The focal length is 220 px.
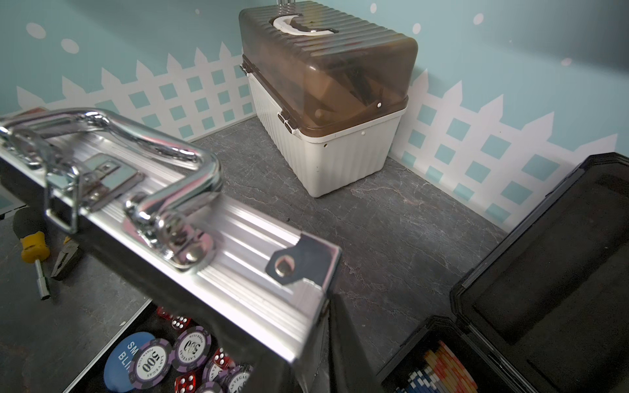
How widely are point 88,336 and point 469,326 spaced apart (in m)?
0.432

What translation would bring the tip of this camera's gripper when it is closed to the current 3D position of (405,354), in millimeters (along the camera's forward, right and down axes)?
(116, 92, 96)

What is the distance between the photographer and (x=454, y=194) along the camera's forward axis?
1.445ft

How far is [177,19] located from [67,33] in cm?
17.7

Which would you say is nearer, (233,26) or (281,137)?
(281,137)

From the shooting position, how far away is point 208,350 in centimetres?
23.5

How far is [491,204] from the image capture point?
39.5 cm

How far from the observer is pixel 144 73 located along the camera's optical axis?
1.508ft

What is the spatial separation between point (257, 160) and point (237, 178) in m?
0.061

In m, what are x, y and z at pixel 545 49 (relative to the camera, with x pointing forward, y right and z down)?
(0.273, 0.295, -0.163)

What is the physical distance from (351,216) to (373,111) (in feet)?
0.531

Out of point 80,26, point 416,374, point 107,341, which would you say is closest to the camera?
point 416,374

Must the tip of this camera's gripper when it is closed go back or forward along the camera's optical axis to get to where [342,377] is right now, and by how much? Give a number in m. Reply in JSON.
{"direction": "back", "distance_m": 0.034}

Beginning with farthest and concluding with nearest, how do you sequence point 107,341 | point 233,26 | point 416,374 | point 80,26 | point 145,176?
1. point 233,26
2. point 80,26
3. point 107,341
4. point 416,374
5. point 145,176

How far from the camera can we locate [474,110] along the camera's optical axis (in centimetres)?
35.9

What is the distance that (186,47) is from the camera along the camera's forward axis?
0.482 meters

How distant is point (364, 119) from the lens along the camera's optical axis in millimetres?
322

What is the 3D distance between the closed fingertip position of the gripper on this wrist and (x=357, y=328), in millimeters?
213

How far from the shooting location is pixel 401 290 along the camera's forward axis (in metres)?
0.299

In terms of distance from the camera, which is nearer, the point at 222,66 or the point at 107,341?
the point at 107,341

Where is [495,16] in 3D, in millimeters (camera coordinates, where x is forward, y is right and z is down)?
(296, 252, -218)

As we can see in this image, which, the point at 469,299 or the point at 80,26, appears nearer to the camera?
the point at 469,299

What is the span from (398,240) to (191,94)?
55.3 centimetres

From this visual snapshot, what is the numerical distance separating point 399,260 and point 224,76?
1.845 ft

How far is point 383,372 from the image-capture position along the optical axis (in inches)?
8.05

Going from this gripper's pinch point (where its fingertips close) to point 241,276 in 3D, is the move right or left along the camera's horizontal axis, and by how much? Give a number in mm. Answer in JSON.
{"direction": "left", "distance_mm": 24}

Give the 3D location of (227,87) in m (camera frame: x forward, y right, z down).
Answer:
(0.583, -0.216, -0.253)
